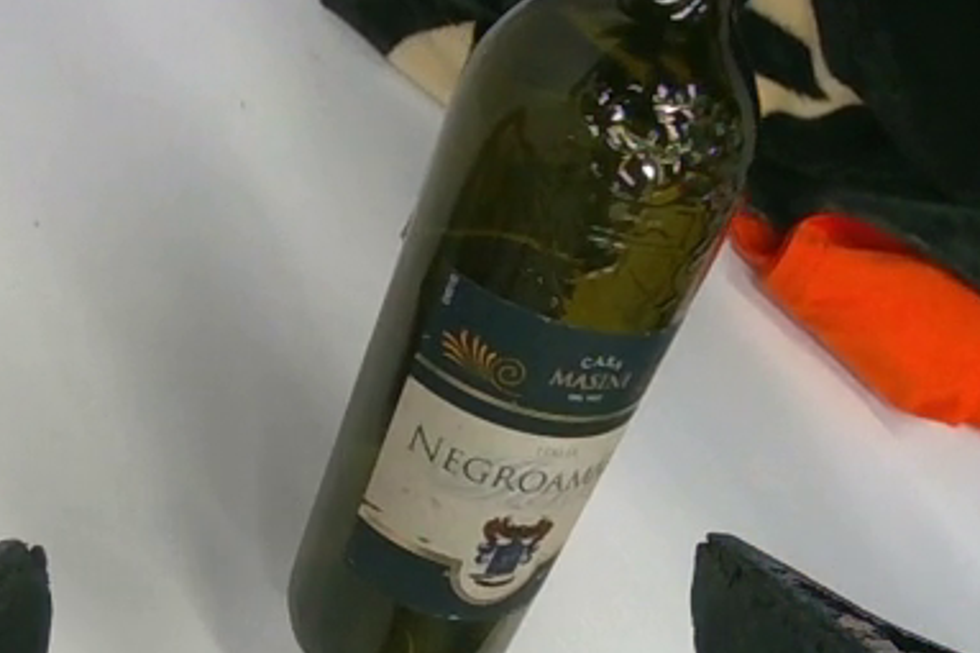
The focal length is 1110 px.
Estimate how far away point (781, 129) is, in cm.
47.1
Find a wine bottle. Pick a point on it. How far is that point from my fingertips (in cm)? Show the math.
Where the fingertips would meet: pixel (366, 564), depth ≈ 14.9 cm
Wine bottle: pixel (584, 180), depth ≈ 24.1 cm
Ahead = object depth - fingertip depth = 24.1 - 14.9 = 9.2 cm
Right of the fingertips ≈ 4.6 cm
Down from the fingertips ≈ -7.2 cm
Distance = sqrt(ahead^2 + right^2 + down^2) = sqrt(9.2^2 + 4.6^2 + (-7.2)^2) = 12.6 cm
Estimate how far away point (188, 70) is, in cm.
46.0
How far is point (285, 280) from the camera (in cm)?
44.3
